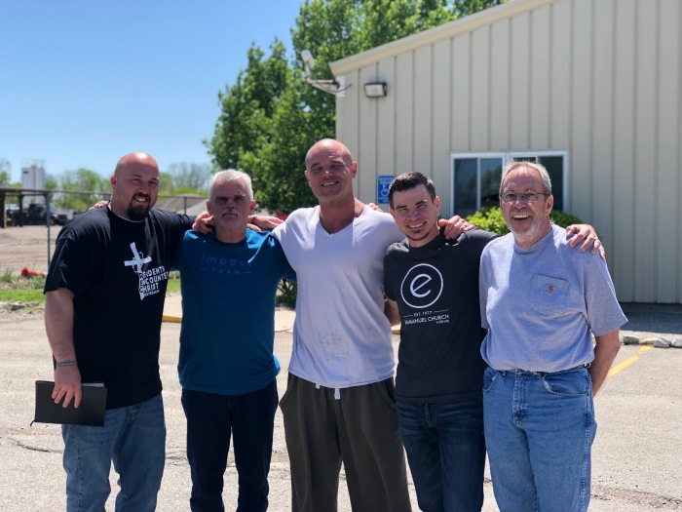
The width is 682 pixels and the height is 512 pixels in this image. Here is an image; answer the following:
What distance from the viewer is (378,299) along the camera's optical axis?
3789 millimetres

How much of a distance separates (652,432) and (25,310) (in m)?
11.3

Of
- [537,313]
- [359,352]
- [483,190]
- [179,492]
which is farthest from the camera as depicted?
[483,190]

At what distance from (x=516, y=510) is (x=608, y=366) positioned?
29.2 inches

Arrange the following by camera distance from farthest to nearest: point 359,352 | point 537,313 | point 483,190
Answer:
1. point 483,190
2. point 359,352
3. point 537,313

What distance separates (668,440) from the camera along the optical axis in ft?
18.9

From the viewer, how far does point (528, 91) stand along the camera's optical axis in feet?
41.8

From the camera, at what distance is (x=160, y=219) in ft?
13.0

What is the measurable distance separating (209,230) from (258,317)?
0.58 metres

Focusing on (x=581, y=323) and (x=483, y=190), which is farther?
(x=483, y=190)

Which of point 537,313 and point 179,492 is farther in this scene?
point 179,492

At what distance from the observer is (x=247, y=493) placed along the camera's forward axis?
12.9 feet

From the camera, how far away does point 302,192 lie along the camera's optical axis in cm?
2525

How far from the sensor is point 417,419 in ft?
11.3

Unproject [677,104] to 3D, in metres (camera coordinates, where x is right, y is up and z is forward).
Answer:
(5.50, 2.47, 11.91)

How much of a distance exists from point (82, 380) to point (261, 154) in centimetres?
2293

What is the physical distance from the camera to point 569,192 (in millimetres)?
12617

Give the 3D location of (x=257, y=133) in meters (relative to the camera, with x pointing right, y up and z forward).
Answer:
(-3.57, 5.26, 31.25)

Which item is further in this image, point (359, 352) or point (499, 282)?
point (359, 352)

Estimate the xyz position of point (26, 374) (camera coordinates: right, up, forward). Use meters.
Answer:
(-3.52, -1.33, 8.16)

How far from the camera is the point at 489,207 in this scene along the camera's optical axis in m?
12.9

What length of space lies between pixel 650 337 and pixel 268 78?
25.4 m

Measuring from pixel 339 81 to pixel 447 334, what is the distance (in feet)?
36.3
